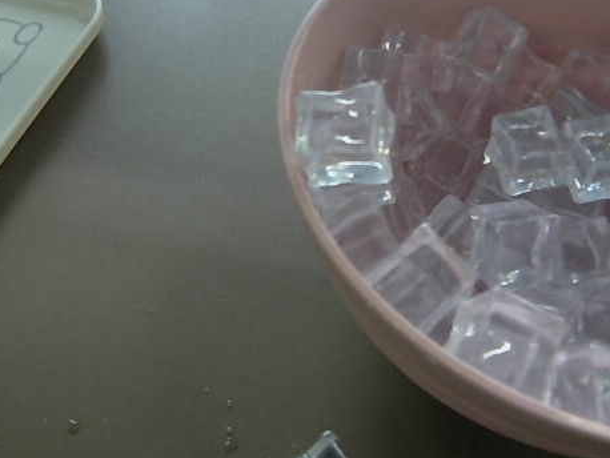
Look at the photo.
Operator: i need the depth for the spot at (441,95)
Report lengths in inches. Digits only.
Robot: 9.7
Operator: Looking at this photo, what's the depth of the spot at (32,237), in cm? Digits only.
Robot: 27.4
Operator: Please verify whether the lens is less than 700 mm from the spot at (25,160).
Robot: yes
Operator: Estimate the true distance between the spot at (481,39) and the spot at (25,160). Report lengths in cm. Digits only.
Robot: 21.5
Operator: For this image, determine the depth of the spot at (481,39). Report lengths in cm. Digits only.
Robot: 25.0
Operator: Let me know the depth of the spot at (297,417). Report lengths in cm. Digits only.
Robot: 23.0
